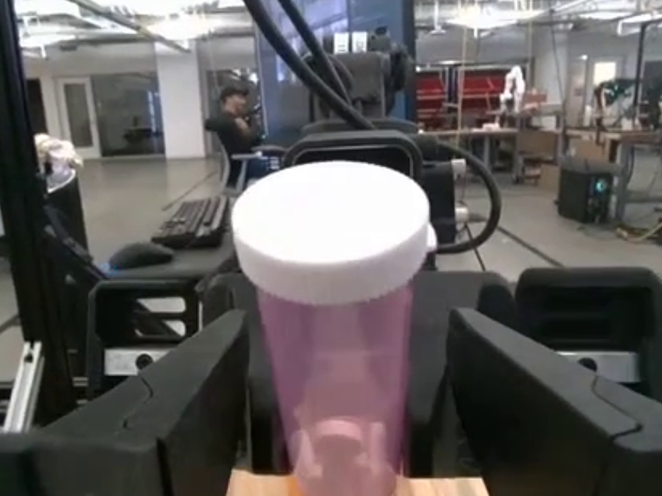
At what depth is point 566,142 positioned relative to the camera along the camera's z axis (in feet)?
16.764

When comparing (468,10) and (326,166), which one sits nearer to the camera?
(326,166)

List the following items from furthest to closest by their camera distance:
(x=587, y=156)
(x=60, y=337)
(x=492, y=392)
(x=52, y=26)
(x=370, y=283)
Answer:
(x=587, y=156)
(x=52, y=26)
(x=60, y=337)
(x=492, y=392)
(x=370, y=283)

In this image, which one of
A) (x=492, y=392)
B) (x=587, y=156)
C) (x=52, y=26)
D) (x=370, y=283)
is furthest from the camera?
(x=587, y=156)

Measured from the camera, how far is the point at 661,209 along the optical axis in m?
4.404

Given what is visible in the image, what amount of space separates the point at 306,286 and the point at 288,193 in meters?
0.016

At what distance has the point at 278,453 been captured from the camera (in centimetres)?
10.9

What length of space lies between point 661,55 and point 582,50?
2.121ft

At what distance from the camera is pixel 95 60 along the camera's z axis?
4615 millimetres

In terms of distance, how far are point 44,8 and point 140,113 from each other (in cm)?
117.5

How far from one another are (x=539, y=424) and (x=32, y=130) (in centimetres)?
58.9

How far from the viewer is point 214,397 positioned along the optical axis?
8.3 cm

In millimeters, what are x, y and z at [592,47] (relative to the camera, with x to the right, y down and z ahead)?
(2475, -1912, 5059)

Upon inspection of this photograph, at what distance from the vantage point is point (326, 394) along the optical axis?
82 mm

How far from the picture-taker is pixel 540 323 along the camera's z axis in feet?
0.583

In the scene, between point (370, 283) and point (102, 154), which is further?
point (102, 154)

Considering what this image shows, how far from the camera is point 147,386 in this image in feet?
0.233

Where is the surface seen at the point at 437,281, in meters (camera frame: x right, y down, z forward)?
(0.032, 0.010, 0.161)

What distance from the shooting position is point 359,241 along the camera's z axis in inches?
2.68

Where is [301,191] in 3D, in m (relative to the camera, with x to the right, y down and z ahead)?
(-0.004, -0.008, 0.076)

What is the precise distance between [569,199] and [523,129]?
3.058 ft

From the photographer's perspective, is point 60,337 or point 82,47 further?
point 82,47
